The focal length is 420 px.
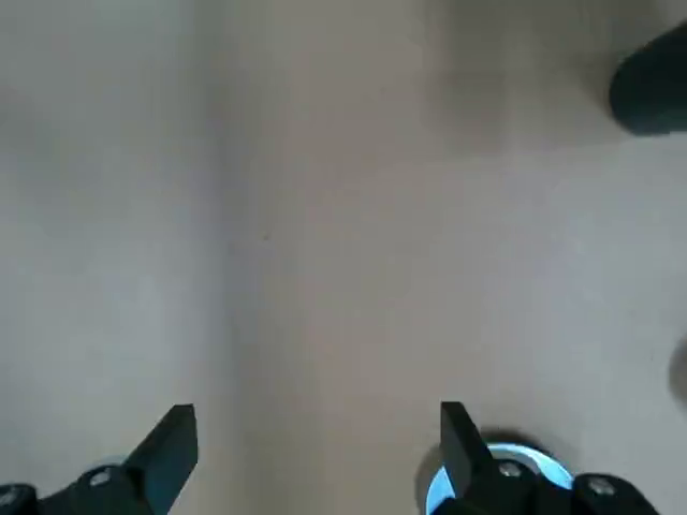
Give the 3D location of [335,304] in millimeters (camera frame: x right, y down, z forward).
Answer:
(-12, 59, 545)

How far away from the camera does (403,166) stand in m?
0.503

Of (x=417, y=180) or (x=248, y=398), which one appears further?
(x=248, y=398)

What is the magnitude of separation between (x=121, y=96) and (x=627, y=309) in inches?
27.08

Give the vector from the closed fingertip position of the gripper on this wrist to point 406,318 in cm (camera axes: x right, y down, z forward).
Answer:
(8.7, 2.1, 37.8)

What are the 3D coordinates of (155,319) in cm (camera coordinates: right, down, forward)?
(-27.0, 8.5, 58.9)

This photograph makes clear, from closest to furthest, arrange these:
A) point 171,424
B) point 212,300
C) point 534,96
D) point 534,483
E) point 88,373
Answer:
point 534,483
point 171,424
point 534,96
point 212,300
point 88,373

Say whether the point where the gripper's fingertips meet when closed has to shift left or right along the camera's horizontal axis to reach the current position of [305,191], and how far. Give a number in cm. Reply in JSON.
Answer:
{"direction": "left", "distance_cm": 4.1}

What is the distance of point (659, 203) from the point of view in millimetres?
466

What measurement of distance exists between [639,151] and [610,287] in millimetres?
157

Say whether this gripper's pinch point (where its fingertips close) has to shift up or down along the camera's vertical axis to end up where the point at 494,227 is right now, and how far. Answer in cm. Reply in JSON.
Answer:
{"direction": "up", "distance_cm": 9.2}

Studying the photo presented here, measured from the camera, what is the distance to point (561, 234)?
1.601 ft

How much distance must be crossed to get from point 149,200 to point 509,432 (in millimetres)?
569

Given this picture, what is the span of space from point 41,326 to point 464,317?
615mm

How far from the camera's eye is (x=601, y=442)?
0.522m

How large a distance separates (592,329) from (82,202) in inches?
27.22

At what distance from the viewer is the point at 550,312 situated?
19.89 inches

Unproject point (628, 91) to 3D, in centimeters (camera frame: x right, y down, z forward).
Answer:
(28.6, -16.9, 41.5)

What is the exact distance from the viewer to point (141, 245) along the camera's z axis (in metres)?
0.574

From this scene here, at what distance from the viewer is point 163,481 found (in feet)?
0.372

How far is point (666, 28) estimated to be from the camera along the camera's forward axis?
43.8cm

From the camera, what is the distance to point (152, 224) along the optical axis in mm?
566

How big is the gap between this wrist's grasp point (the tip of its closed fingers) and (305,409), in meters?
0.452

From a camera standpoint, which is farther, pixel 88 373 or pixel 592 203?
pixel 88 373

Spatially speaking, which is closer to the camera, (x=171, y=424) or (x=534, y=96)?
(x=171, y=424)

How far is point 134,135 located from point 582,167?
1.832 ft

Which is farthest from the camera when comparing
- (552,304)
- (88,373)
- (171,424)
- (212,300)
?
(88,373)
